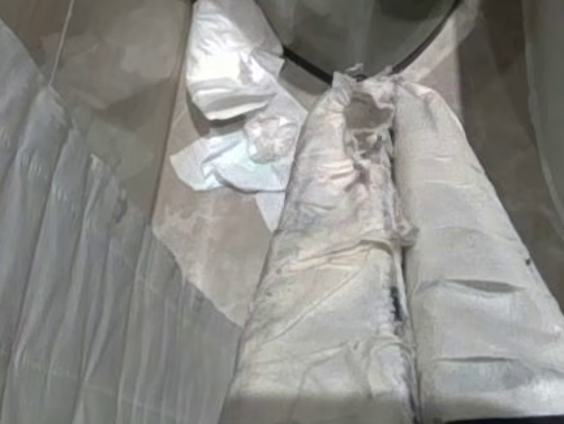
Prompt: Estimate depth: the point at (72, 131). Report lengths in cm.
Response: 26.7 centimeters

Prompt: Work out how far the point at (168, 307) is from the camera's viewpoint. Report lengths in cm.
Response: 42.3 centimeters

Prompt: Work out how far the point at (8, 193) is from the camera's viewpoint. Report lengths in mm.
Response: 227 millimeters

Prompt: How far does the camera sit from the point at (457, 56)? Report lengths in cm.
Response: 77.7 centimeters

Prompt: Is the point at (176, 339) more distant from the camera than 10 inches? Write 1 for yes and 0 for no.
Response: 1

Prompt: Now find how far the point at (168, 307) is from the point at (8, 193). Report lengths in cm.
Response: 20.4 centimeters

